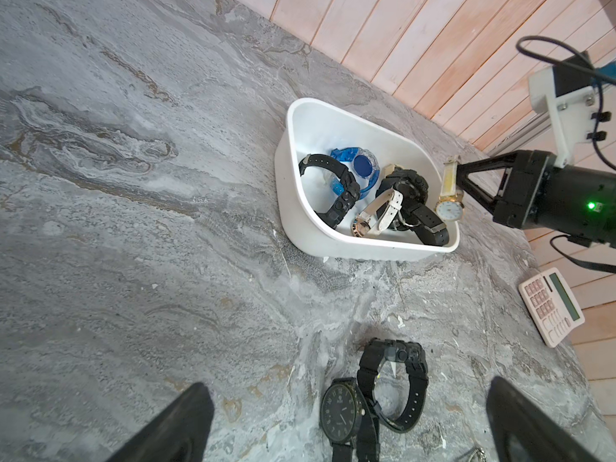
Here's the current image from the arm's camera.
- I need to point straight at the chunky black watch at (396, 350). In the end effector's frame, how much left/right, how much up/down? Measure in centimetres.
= 4.3 to the right / 11.8 down
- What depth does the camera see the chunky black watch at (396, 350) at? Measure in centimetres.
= 25.6
